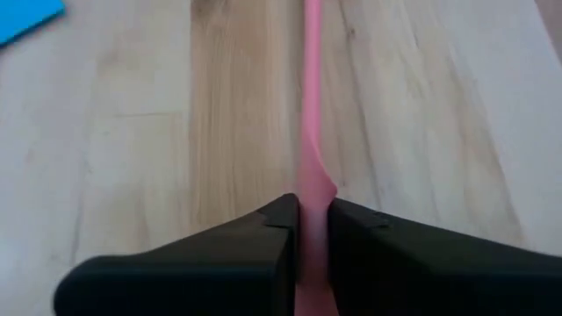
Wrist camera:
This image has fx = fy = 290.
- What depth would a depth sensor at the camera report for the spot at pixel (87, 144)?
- ~4.9 in
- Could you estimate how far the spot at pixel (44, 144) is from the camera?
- ~4.9 in
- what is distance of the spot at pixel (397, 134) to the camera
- ~4.9 in
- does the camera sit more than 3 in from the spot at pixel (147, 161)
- Yes
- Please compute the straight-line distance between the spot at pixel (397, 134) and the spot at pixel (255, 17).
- ~3.6 in
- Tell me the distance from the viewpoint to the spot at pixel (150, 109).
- ~5.1 in
